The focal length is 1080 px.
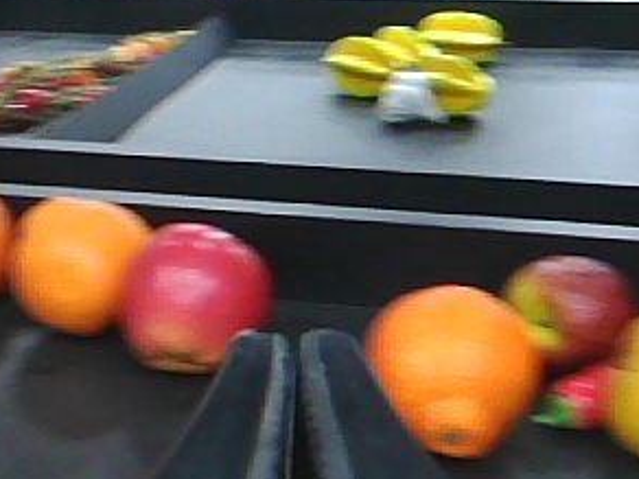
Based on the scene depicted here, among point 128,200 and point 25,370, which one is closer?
point 25,370

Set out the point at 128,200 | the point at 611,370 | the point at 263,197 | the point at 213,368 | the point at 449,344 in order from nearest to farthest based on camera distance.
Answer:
the point at 449,344 < the point at 611,370 < the point at 213,368 < the point at 128,200 < the point at 263,197

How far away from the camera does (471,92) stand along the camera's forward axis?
118.9 cm

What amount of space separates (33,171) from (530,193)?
41.8 cm

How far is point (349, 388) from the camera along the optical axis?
0.104 metres

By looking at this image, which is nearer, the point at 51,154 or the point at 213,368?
the point at 213,368

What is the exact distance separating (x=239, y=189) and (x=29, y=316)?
204 millimetres

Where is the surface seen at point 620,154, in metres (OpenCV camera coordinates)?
(0.303, -0.087, 1.100)

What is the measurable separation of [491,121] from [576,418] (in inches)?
24.06

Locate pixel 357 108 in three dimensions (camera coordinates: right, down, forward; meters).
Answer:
(0.044, -0.155, 1.268)

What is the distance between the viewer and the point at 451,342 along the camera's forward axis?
0.600 metres

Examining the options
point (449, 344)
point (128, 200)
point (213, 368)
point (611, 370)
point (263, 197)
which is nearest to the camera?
point (449, 344)

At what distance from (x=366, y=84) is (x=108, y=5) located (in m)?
0.537

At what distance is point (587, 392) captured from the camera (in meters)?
0.645

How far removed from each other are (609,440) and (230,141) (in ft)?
2.003

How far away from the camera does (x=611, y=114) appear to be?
4.014 ft

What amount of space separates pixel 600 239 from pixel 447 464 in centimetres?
21.1

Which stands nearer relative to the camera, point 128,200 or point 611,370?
point 611,370

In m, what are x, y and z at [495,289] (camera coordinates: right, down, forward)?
(0.123, 0.035, 0.773)

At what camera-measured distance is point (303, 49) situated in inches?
60.73

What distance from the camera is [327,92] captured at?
132.8 centimetres

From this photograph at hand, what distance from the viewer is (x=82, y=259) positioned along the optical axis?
72.6cm

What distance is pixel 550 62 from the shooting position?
1442mm
